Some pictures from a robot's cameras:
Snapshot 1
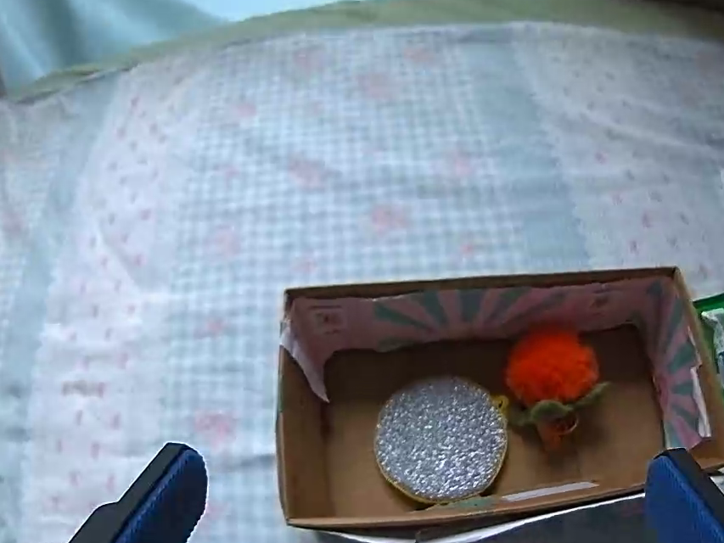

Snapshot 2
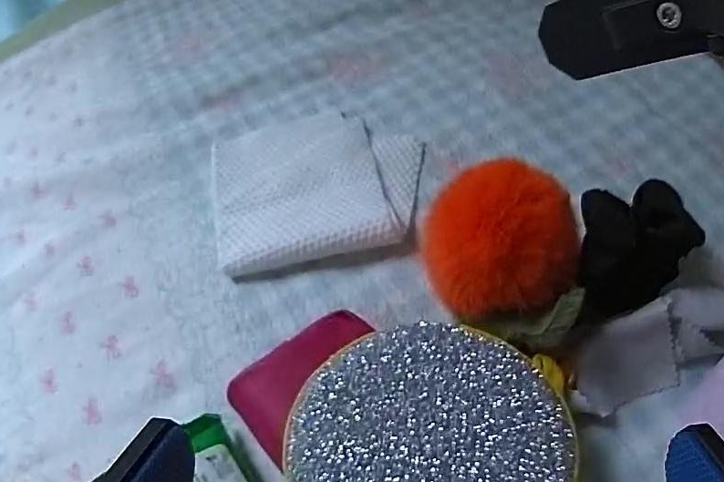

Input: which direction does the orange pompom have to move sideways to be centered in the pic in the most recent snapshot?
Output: left
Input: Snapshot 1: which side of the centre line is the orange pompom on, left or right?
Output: right
